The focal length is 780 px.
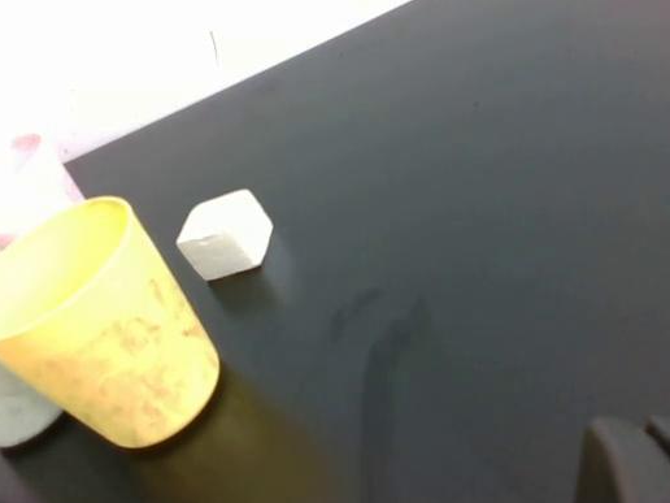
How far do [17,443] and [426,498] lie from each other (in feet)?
0.590

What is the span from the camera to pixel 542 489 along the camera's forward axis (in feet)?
0.669

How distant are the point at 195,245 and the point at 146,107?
330 mm

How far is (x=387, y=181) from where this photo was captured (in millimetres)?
331

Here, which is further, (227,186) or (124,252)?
(227,186)

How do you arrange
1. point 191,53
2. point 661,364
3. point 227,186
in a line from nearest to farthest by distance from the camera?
point 661,364 → point 227,186 → point 191,53

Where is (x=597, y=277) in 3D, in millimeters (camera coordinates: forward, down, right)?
(246, 8, 81)

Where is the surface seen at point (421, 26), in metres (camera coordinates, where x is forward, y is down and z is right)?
(0.420, -0.120, 0.046)

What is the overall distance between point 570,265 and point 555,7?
6.72 inches

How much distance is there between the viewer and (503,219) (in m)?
0.283

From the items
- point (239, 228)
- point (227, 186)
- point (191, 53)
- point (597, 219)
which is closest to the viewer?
point (597, 219)

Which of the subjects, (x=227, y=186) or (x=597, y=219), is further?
(x=227, y=186)

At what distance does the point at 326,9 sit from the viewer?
22.82 inches

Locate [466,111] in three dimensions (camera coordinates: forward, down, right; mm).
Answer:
(343, -61, 57)

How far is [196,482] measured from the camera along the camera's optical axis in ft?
0.840

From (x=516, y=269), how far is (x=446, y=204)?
5.0cm

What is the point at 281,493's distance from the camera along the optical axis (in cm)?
23.8

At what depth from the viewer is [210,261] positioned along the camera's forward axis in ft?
1.069

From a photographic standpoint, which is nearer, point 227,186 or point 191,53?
point 227,186

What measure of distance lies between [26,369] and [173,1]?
40.0cm

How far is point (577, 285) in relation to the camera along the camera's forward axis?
24.7cm

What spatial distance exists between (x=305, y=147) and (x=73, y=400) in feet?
0.580

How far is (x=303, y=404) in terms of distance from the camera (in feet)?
0.853
